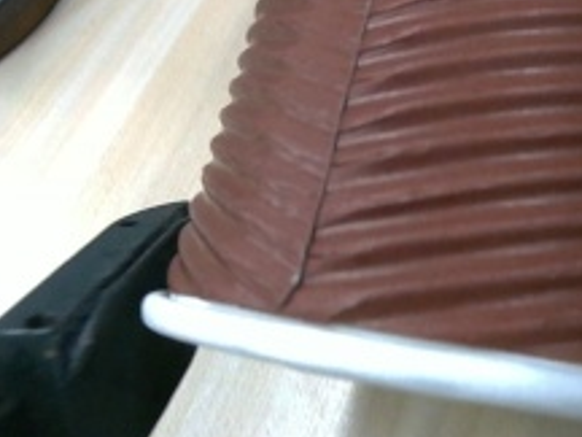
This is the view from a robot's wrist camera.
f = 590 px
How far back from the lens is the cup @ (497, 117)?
5.4 centimeters
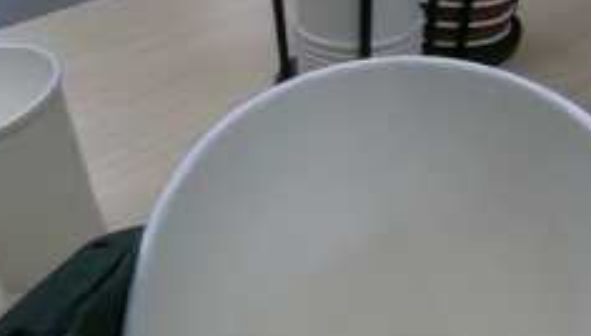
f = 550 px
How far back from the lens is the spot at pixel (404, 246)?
12.1 centimeters
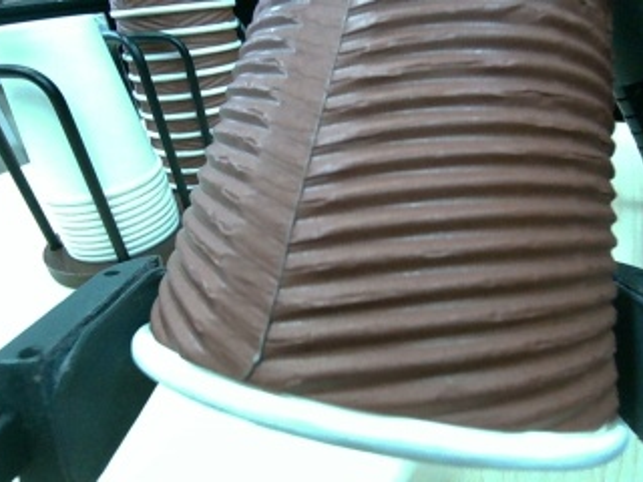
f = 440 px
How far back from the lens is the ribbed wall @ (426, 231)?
5.3 centimeters
